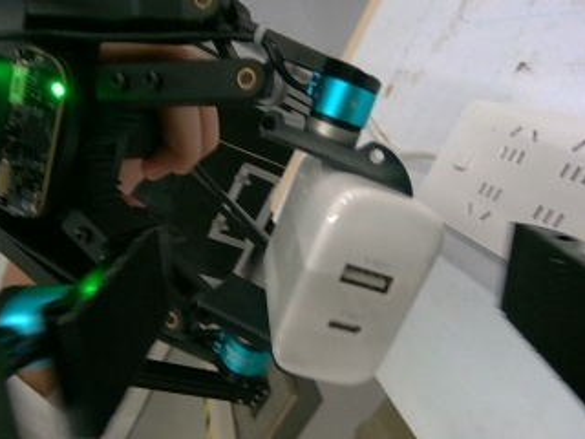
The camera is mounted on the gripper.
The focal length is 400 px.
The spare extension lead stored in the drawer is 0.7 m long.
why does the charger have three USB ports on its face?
It doesn't, only two are visible.
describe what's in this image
A white charger with two USB ports is held up close to the camera among black and blue gripper parts, with a hand at the left and a white power strip on a white surface at the right.
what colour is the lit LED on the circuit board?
The LED is green.
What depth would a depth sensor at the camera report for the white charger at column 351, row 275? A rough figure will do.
73 mm
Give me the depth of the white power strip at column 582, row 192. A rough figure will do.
197 mm
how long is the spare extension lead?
The spare extension lead is 0.7 m long.
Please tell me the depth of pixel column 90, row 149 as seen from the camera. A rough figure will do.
101 mm
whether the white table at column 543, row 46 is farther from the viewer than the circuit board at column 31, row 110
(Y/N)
Y
